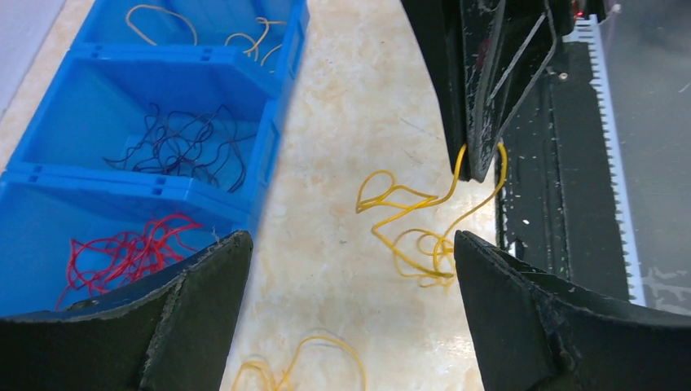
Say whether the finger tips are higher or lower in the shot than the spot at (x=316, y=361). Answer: higher
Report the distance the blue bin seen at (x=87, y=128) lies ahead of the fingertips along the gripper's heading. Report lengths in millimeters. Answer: about 244 mm
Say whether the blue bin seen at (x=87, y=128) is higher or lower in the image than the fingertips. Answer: higher
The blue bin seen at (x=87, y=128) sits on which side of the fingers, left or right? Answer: left
